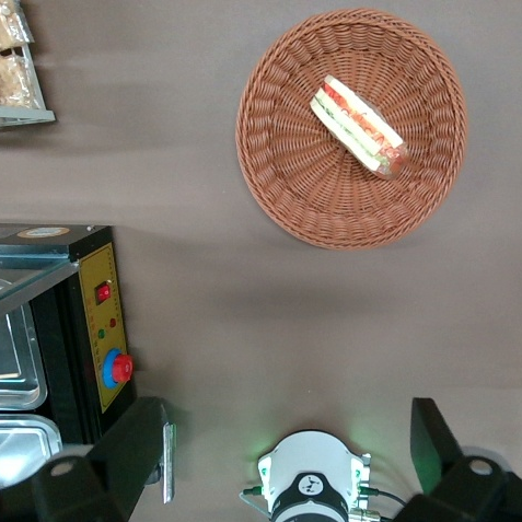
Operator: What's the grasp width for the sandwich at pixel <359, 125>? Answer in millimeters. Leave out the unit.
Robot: 52
